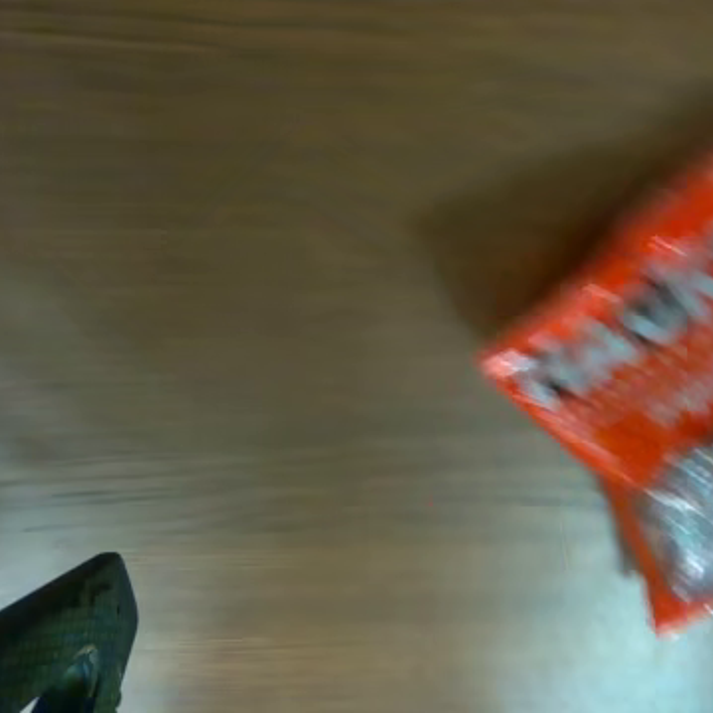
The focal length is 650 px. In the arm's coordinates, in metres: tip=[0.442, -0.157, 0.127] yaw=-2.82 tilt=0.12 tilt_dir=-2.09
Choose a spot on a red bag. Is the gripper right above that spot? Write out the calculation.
Red bag: at (664, 366)
Going straight down, the gripper lands at: (396, 311)
Error right in the image ≈ 0.084 m
Error up in the image ≈ -0.011 m
Image right, in the arm's axes = (cos(yaw), sin(yaw)) = (cos(-2.82), sin(-2.82)) = (-0.949, -0.316)
Image up, in the arm's axes = (-sin(yaw), cos(yaw)) = (0.316, -0.949)
Move = error right × image right + error up × image up = 0.084 × (-0.949, -0.316) + (-0.011) × (0.316, -0.949) = (-0.083, -0.016) m
Goal = tip + move = (0.442, -0.157) + (-0.083, -0.016) = (0.359, -0.173) m
Distance to move = √((-0.083)² + (-0.016)²) = 0.085 m
Lined up (within 0.02 m)? 0.085 ≥ 0.02, so no
